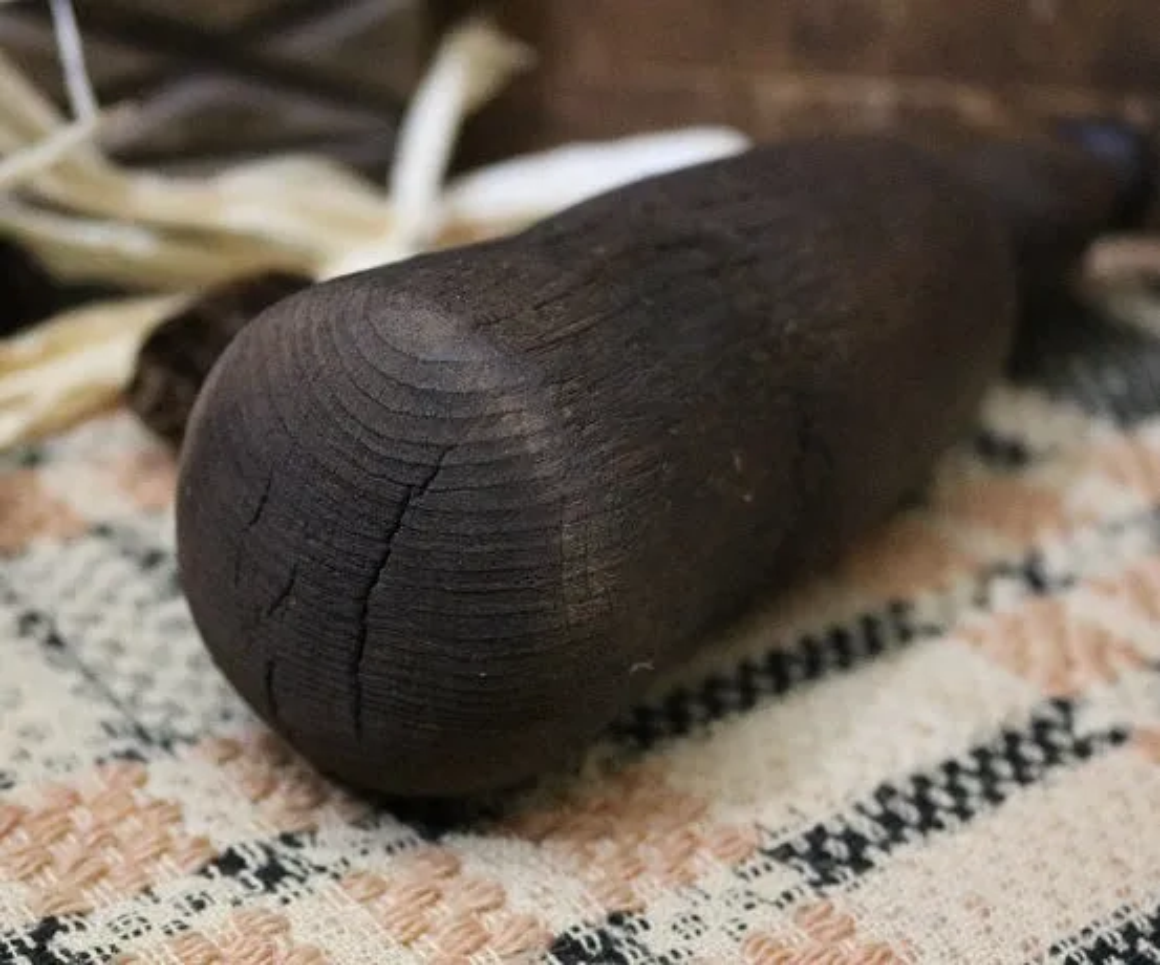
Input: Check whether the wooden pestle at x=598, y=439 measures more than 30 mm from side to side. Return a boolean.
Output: true
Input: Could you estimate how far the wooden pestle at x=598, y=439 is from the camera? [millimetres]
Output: 334 mm
